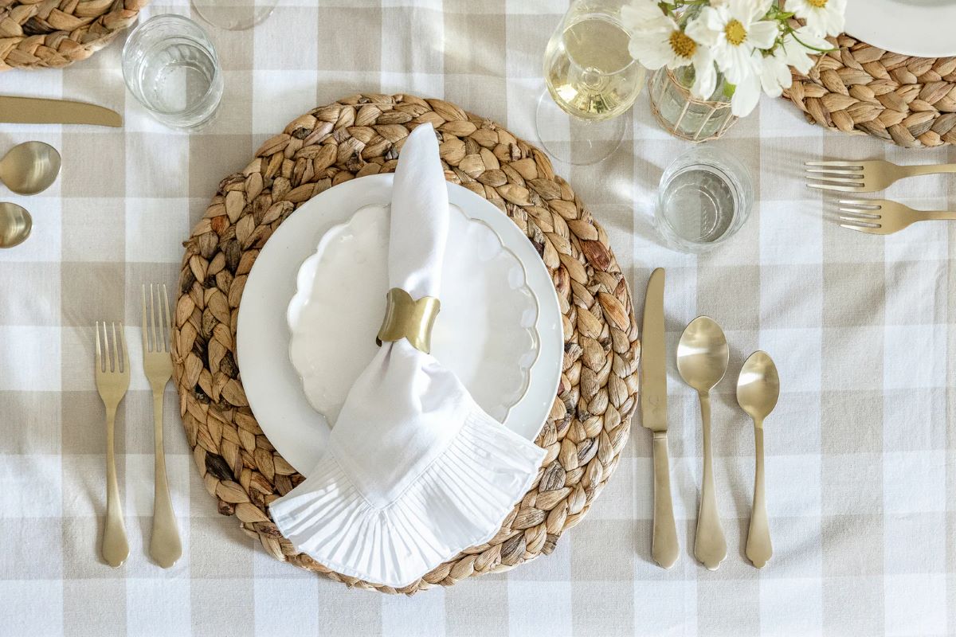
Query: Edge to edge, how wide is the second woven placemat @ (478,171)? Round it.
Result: 38cm.
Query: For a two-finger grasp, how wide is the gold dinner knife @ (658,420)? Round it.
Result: 2cm.
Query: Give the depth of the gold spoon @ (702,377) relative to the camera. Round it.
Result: 85cm.
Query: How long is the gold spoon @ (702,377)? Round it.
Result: 21cm.
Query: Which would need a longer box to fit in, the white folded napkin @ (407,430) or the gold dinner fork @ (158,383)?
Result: The white folded napkin.
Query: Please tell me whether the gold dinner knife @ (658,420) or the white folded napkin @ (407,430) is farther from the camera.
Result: The gold dinner knife.
